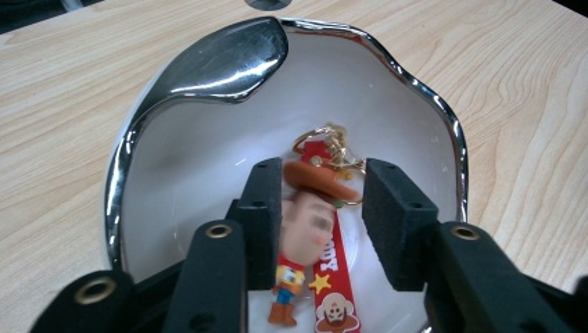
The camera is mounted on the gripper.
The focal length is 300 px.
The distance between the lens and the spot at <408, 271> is 78 mm.
